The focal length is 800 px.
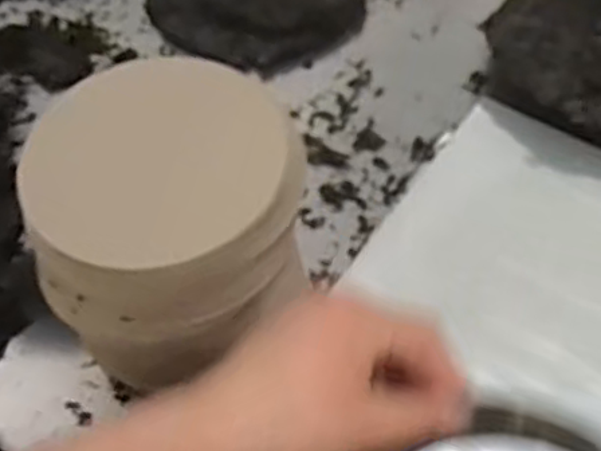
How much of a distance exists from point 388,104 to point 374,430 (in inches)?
13.74

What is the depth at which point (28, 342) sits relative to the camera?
55.7 centimetres

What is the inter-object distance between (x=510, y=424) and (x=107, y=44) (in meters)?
0.487

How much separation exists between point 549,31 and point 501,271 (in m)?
0.211

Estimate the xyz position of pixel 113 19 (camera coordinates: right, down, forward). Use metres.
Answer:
(-0.168, -0.186, 0.718)

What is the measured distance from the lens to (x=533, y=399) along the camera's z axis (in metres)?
0.375

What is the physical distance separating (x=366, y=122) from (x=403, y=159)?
0.045 m

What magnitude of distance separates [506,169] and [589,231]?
0.074 meters

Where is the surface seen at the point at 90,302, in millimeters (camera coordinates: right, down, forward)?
(-112, 41, 437)

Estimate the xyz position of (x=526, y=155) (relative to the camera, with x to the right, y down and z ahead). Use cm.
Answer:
(17.1, -5.3, 60.0)

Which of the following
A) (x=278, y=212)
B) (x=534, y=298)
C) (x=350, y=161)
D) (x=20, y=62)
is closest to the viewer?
(x=278, y=212)

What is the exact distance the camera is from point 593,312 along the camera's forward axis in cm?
52.9

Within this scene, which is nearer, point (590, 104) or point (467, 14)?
point (590, 104)

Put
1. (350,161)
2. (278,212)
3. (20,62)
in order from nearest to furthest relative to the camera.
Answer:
(278,212)
(350,161)
(20,62)

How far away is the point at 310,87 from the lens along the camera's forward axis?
0.658 m

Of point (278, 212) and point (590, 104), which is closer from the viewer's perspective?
point (278, 212)

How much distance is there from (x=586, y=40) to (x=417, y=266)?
0.780 feet

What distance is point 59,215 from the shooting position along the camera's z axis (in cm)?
42.7

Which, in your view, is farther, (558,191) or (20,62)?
(20,62)

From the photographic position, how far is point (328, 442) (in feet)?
1.156

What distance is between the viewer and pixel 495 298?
53.1 cm

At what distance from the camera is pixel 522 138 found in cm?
61.0

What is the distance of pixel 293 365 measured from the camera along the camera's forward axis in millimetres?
344
